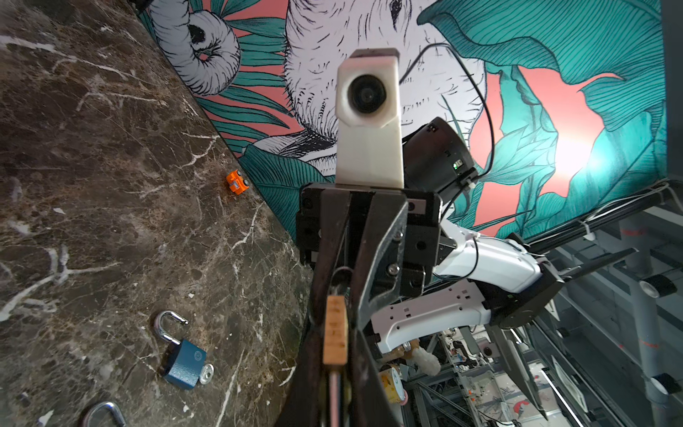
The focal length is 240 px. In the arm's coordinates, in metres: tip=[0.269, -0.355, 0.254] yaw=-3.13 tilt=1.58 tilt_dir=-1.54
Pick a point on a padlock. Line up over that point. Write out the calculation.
Padlock: at (186, 369)
Going straight down, the gripper lands at: (332, 344)
Error right in the image ≈ 0.057 m, ignoring height (the point only appears left of the landing spot because of the viewpoint)
Error up in the image ≈ 0.101 m, ignoring height (the point only appears below the landing spot because of the viewpoint)
Image right, in the arm's axes = (cos(yaw), sin(yaw)) = (cos(-3.13), sin(-3.13)) = (-1.000, -0.012)
Image up, in the arm's axes = (-sin(yaw), cos(yaw)) = (0.012, -1.000)
Move = error right * image right + error up * image up = 0.057 * (-1.000, -0.012) + 0.101 * (0.012, -1.000) = (-0.056, -0.102) m
Target = tip + move = (0.269, -0.355) + (-0.056, -0.102) = (0.213, -0.457) m
Length of the move = sqrt((-0.056)^2 + (-0.102)^2) = 0.116 m
Lined up already (within 0.02 m)? 0.116 >= 0.02, so no
